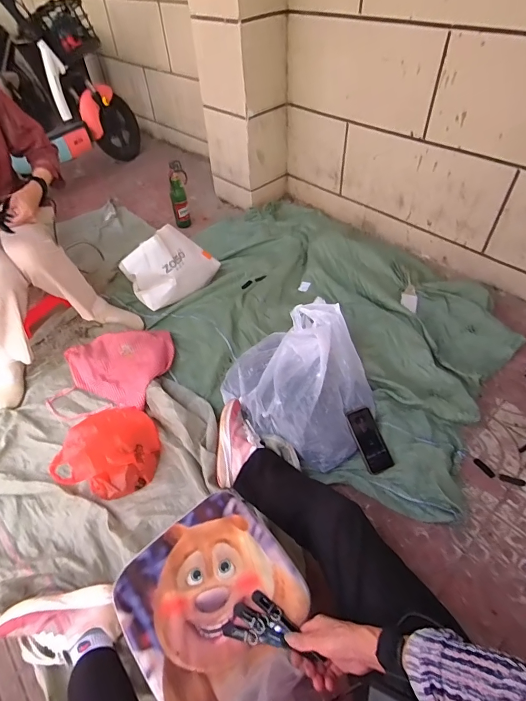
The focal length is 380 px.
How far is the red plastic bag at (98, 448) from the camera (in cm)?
98.4
